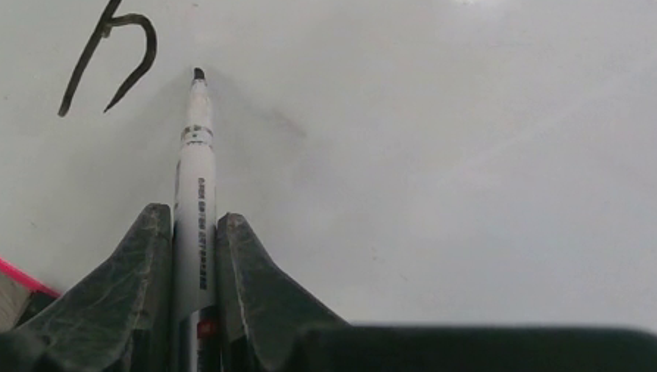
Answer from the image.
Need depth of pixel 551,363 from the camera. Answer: Maybe 3.7 centimetres.
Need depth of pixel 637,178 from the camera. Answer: Maybe 20.2 centimetres.
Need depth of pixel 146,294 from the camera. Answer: Maybe 9.2 centimetres.
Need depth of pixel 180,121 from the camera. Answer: Maybe 20.2 centimetres.
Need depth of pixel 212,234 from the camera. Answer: Maybe 13.5 centimetres.
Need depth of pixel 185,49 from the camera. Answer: Maybe 18.9 centimetres.
